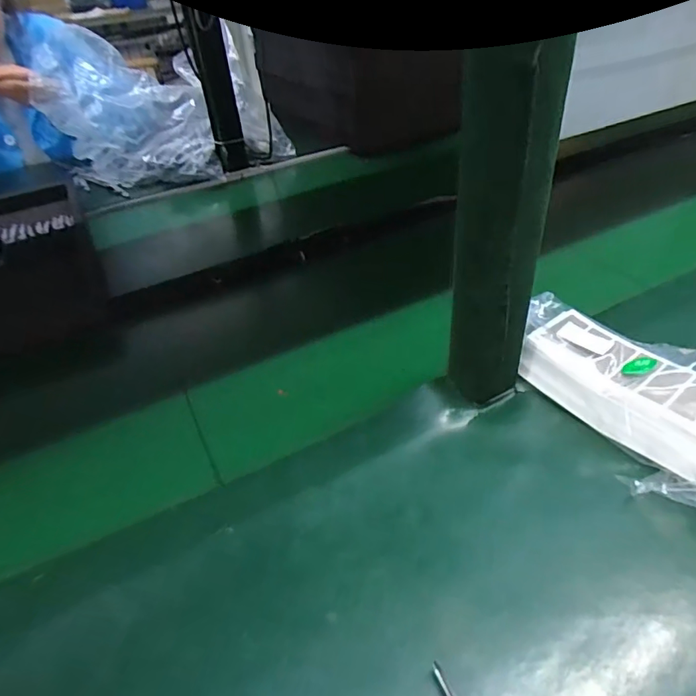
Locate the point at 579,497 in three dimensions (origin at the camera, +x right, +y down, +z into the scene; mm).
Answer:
(170, 110, 375)

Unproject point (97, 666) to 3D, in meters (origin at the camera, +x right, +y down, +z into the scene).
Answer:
(-0.152, 0.194, 0.309)

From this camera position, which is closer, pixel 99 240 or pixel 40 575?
pixel 40 575

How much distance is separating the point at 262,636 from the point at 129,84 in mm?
950

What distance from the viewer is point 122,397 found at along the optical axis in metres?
0.687

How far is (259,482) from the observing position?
0.405 meters

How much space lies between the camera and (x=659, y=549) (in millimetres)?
341

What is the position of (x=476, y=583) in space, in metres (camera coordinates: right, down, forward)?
(0.084, 0.155, 0.335)

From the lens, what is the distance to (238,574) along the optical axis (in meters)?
0.349

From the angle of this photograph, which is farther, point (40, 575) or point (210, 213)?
point (210, 213)

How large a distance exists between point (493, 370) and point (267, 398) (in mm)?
204

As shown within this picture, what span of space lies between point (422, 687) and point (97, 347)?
1.833ft

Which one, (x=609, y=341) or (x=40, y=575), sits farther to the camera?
(x=609, y=341)

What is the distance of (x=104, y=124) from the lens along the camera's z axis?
82.2cm

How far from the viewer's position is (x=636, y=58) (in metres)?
0.713

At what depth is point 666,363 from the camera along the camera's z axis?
1.327 ft

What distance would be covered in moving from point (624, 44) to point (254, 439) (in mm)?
727

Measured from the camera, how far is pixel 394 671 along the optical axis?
0.295 m

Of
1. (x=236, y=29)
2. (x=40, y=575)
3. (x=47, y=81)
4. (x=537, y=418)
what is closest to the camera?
(x=40, y=575)

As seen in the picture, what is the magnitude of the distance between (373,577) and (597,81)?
0.736 meters

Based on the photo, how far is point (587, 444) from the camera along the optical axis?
0.405 metres

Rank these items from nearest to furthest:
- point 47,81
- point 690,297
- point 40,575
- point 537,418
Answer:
point 40,575, point 537,418, point 690,297, point 47,81

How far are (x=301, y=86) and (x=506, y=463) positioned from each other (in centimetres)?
87.5
